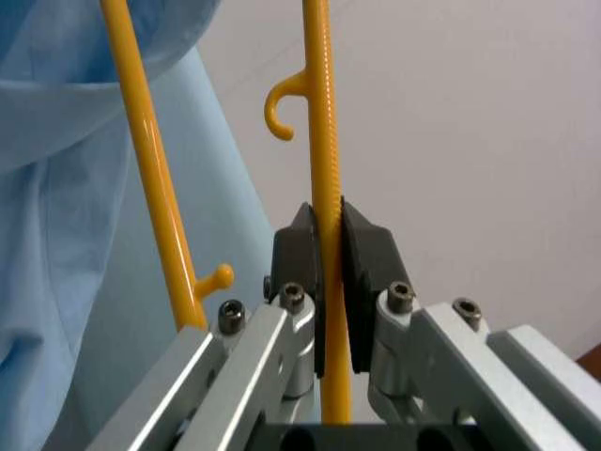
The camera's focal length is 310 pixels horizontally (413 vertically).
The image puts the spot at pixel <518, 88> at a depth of 55.8 centimetres.
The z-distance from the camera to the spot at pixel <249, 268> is 52.4 centimetres.
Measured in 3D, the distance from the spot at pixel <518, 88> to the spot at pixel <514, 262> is 25.5 centimetres.
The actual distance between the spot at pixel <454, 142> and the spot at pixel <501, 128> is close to 9.1 centimetres.
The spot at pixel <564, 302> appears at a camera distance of 61.2 centimetres.
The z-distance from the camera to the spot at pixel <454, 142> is 59.3 centimetres.
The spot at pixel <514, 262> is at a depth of 61.5 centimetres.
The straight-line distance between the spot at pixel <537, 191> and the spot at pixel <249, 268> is 57.2 centimetres.
